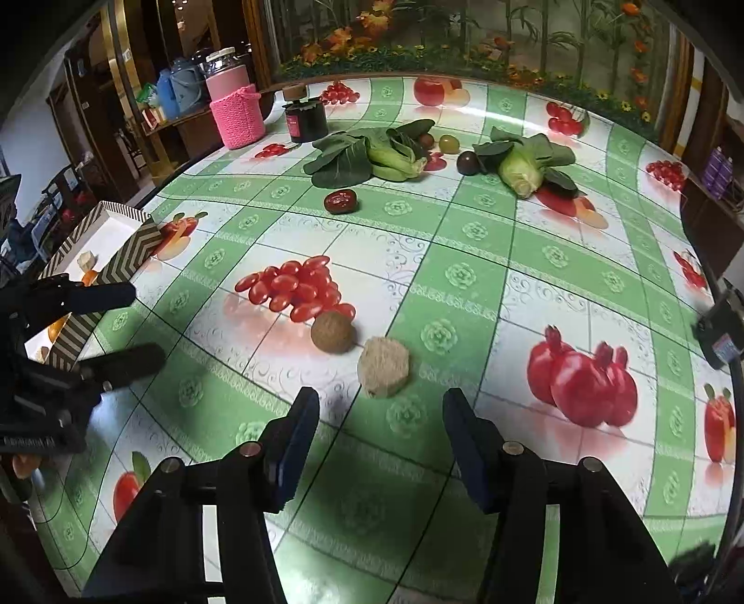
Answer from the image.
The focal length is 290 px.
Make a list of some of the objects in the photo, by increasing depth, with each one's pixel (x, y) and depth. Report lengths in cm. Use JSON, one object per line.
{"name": "beige polygonal block", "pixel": [383, 364], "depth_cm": 13.1}
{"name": "brown round fruit", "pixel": [332, 331], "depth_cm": 14.4}
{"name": "brown round fruit", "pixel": [468, 163], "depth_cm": 25.0}
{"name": "green round fruit", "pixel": [448, 144], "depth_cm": 28.2}
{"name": "brown round fruit", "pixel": [426, 140], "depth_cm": 28.7}
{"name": "black jar", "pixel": [306, 121], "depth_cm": 31.7}
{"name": "pink knitted basket", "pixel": [237, 116], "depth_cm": 32.4}

